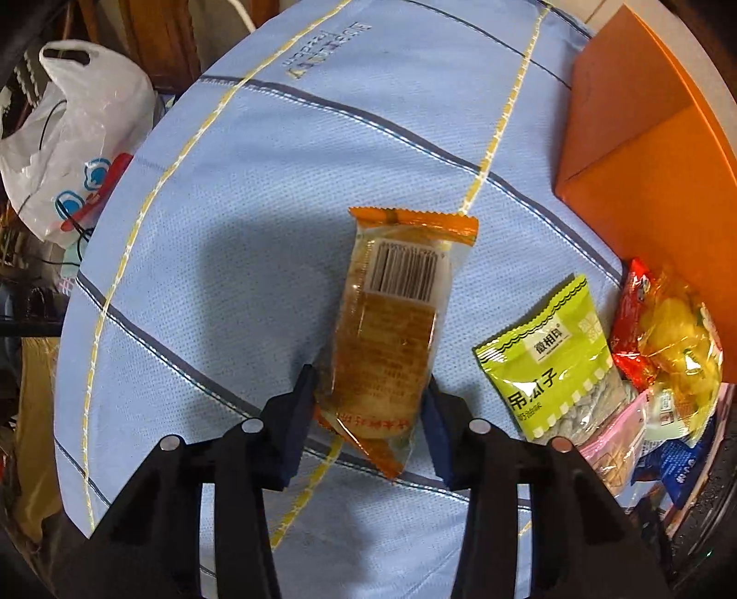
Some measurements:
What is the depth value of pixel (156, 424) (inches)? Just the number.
4.8
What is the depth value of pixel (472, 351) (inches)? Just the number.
5.2
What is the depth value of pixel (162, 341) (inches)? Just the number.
4.9
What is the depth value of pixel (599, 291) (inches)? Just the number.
5.5
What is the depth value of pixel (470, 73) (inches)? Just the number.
5.5
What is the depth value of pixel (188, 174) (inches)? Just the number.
5.0
